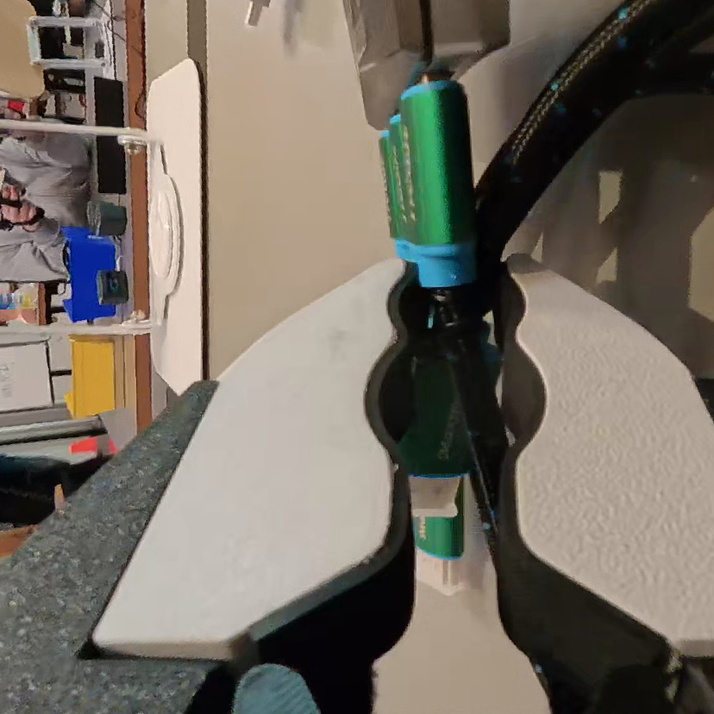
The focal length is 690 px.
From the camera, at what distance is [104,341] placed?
2002mm

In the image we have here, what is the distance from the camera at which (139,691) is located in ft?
0.213

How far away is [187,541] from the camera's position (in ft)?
0.253

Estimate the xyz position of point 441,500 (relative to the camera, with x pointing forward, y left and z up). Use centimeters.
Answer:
(14.4, -1.9, -2.9)

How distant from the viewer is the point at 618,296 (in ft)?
0.476

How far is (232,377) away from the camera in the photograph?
9.9 cm

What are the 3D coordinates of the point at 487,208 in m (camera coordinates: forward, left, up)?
(0.116, -0.023, 0.026)

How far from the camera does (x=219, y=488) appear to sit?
0.083m

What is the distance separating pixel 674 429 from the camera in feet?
0.269

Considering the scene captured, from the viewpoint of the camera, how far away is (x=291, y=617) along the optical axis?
0.225 feet

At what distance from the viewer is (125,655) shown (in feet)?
0.223
